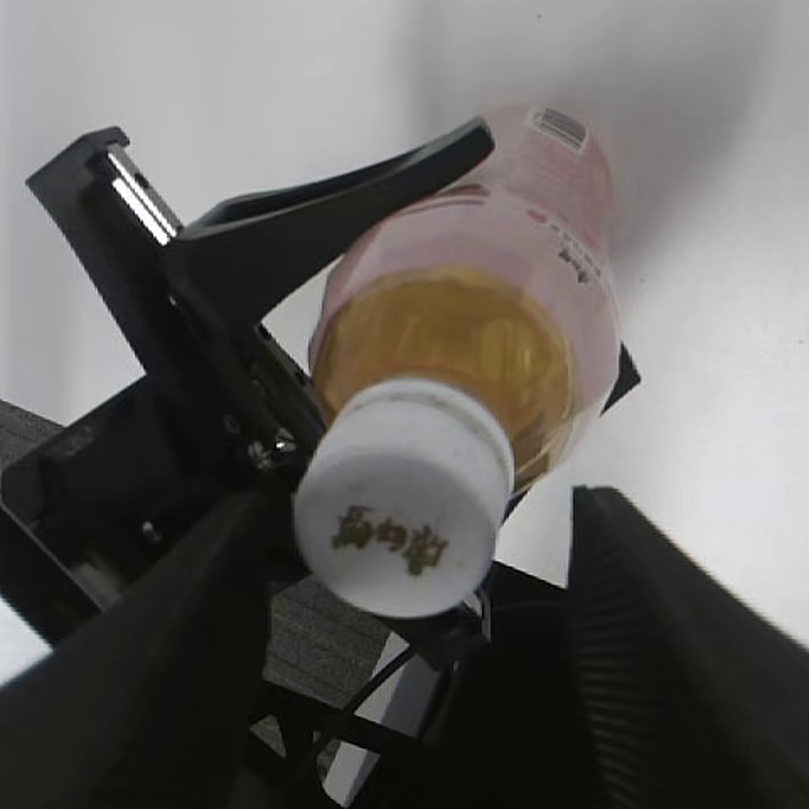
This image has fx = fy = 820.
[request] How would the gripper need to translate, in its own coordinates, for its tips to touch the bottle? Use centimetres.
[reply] 0.8cm right; 2.4cm up; 1.9cm forward
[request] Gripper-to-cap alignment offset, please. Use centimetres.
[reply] 0.2cm left; 1.7cm up
